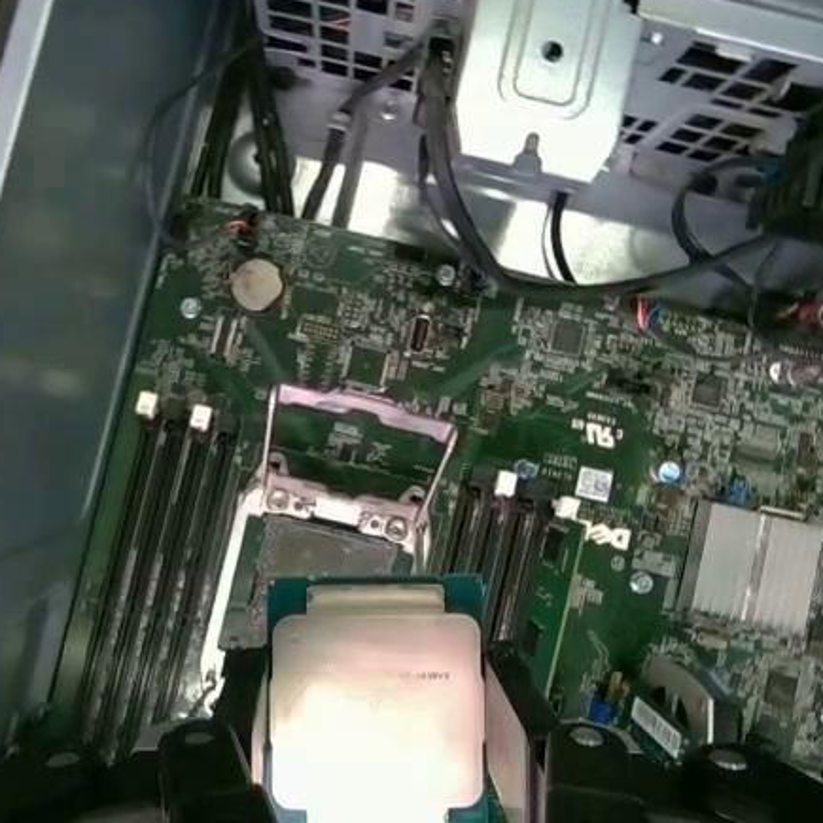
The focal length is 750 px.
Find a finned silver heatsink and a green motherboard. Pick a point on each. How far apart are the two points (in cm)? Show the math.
Finned silver heatsink: at (755, 559), depth ≈ 27.7 cm
Green motherboard: at (621, 462), depth ≈ 29.1 cm
Offset in the image plane ≈ 5.7 cm
Depth offset = 29.1 − 27.7 = 1.4 cm
Distance = √(offset in the image plane² + depth offset²) = √(5.7² + 1.4²) = 5.9 cm
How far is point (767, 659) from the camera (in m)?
0.286
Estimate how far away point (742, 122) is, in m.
0.265
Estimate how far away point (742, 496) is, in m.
0.280
